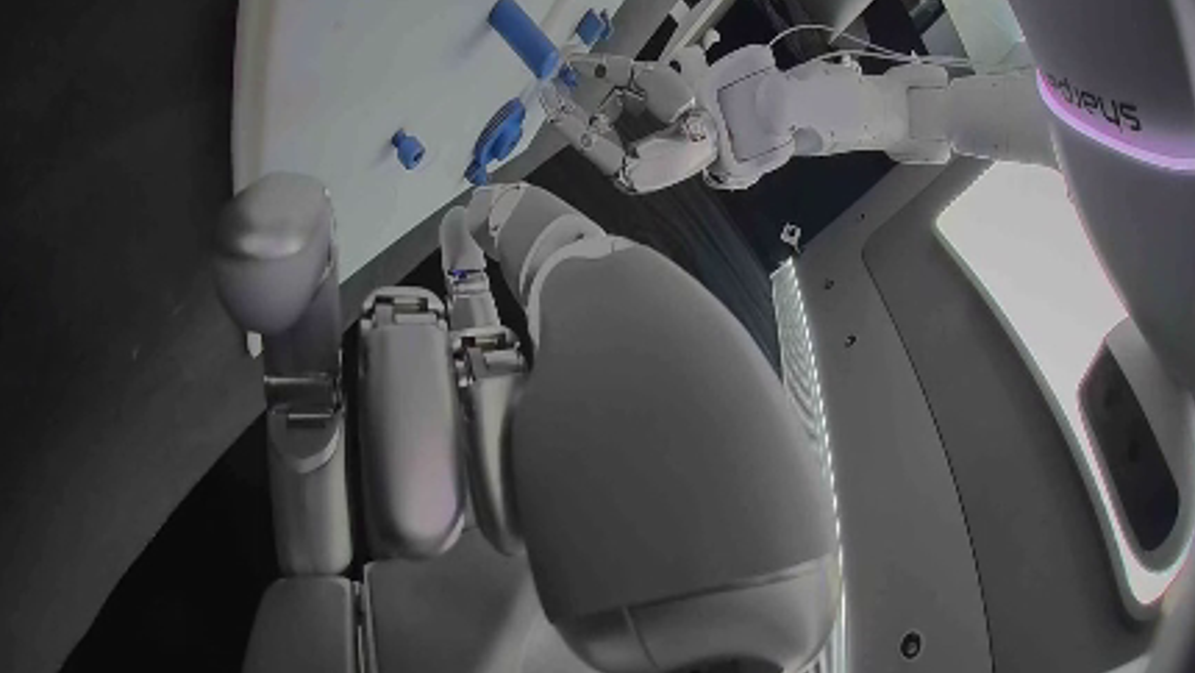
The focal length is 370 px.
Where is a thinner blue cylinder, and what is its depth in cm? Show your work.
Pixel: (509, 20)
Endpoints: (495, 3), (554, 70)
Size in the image = √((554 - 495)² + (70 - 3)²) = 89 px
Actual size ≈ 4.1 cm
Distance = focal length × actual size / size in the image = 370 × 4.1 / 89 = 17.0 cm
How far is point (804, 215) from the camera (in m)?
2.976
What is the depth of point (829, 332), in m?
2.106
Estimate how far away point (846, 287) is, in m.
2.191
